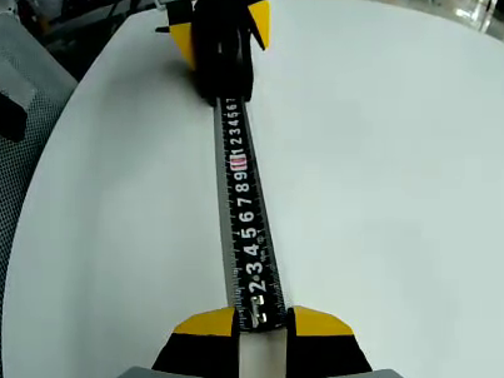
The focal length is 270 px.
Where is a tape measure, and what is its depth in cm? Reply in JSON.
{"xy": [252, 255], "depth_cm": 13.6}
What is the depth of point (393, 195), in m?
0.168
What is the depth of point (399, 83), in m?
0.244
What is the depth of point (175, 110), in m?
0.215
